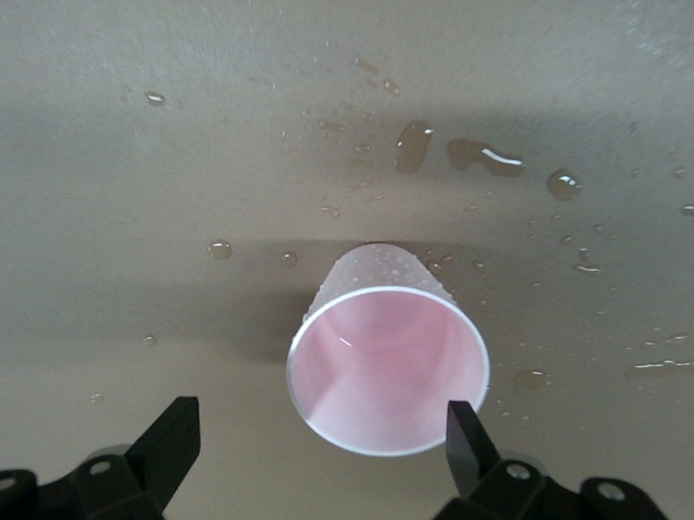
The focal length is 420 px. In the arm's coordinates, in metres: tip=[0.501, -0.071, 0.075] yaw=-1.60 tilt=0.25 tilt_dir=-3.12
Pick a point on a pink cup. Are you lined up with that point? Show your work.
Pink cup: pixel (345, 385)
Spot straight below the gripper: (326, 380)
Offset right in the image ≈ 0.008 m
Offset up in the image ≈ -0.009 m
Image right, in the arm's axes = (cos(yaw), sin(yaw)) = (cos(-1.60), sin(-1.60)) = (-0.029, -1.000)
Image up, in the arm's axes = (-sin(yaw), cos(yaw)) = (1.000, -0.029)
Move = offset right · image right + offset up · image up = 0.008 · (-0.029, -1.000) + (-0.009) · (1.000, -0.029) = (-0.009, -0.008) m
Goal = tip + move = (0.501, -0.071) + (-0.009, -0.008) = (0.492, -0.079) m
Distance to move = √((-0.009)² + (-0.008)²) = 0.012 m
Lined up (within 0.02 m)? 0.012 < 0.02, so yes
